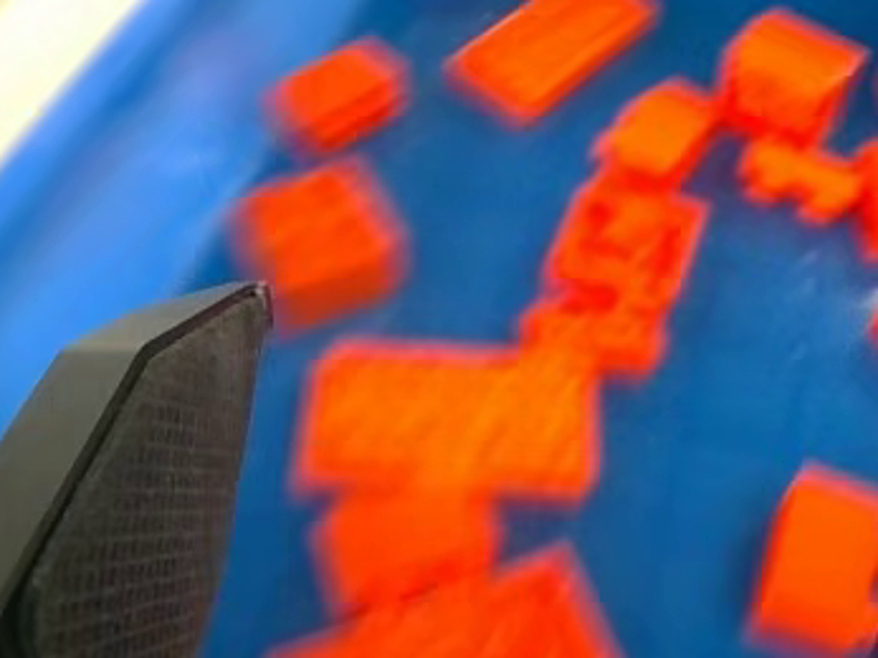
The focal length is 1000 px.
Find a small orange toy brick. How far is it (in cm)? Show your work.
Position in the image: (335, 99)
Edge pixels: (323, 59), (363, 136)
Span in pixels = √((363 - 323)² + (136 - 59)²) = 87 px
True span ≈ 2.4 cm
Distance from the camera = focal length × true span / span in pixels = 1000 × 2.4 / 87 = 27.6 cm
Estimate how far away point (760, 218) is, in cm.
26.4
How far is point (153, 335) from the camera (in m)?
0.078
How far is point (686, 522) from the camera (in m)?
0.209
